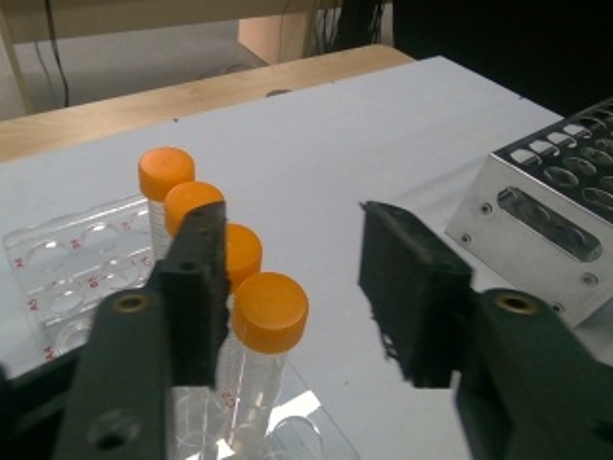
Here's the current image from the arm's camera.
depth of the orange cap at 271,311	0.11 m
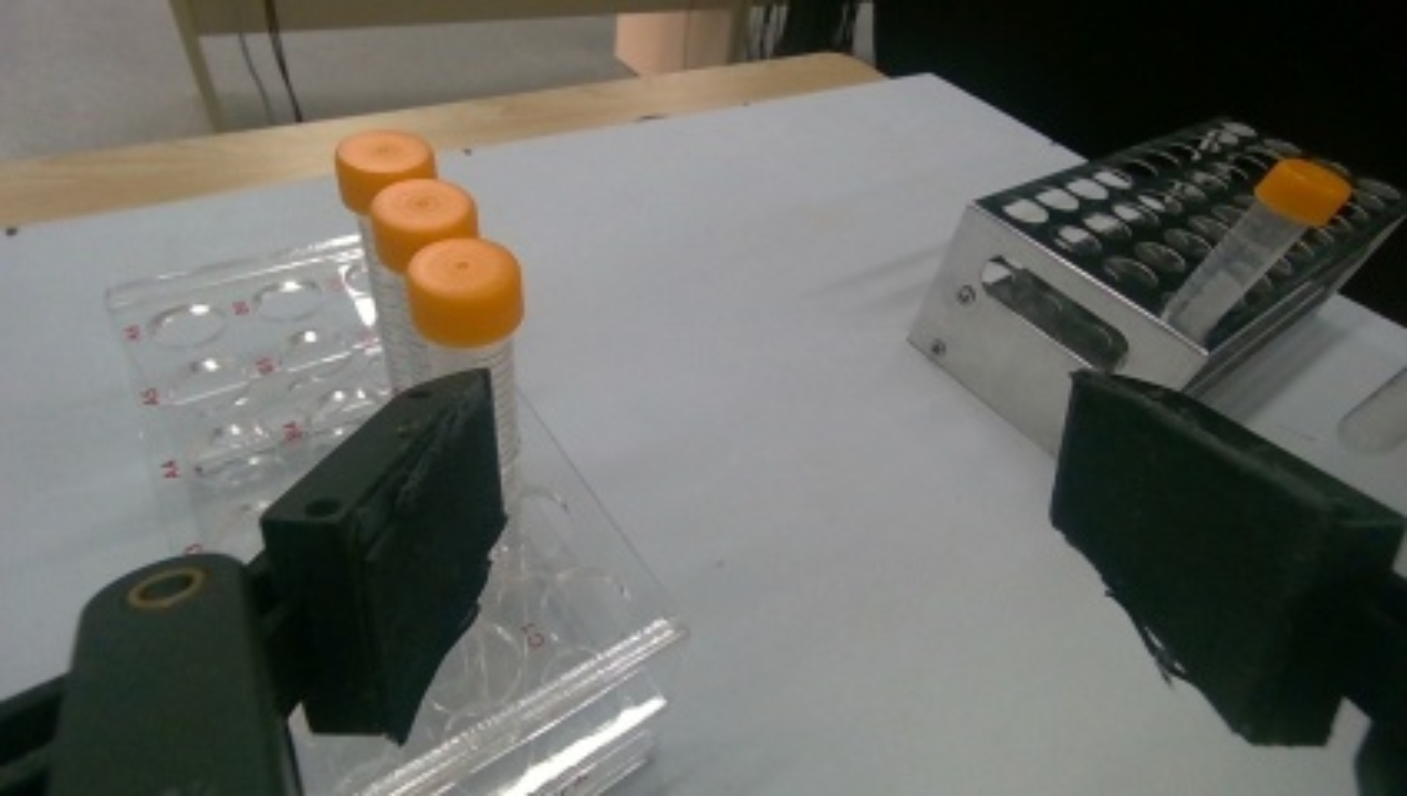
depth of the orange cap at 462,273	0.13 m
